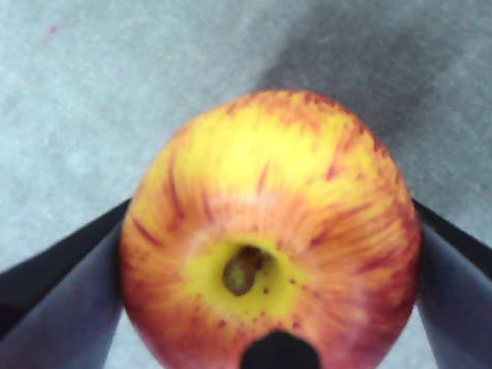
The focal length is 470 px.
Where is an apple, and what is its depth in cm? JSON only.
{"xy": [270, 220], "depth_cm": 8.9}
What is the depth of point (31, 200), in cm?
17.6
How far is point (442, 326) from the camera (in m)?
0.11
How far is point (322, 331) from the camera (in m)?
0.09
